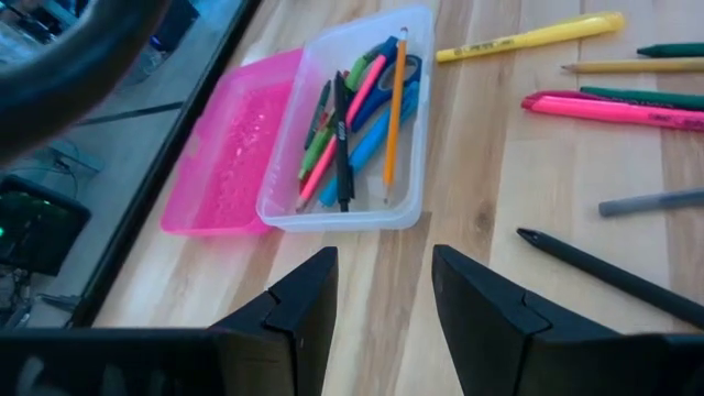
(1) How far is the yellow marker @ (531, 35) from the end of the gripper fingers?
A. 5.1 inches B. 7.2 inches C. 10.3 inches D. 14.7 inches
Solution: C.
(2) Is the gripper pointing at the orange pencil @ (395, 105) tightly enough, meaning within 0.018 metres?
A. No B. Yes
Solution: A.
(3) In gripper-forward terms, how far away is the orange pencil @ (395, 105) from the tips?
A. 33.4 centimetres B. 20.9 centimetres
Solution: B.
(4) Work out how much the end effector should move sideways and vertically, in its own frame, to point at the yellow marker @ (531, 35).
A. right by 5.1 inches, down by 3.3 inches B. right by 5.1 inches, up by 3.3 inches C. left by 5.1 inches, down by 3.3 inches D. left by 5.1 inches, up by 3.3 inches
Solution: B.
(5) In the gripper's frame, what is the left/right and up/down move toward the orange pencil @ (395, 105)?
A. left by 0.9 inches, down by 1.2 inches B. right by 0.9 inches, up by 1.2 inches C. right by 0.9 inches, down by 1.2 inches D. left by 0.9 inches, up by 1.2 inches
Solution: B.
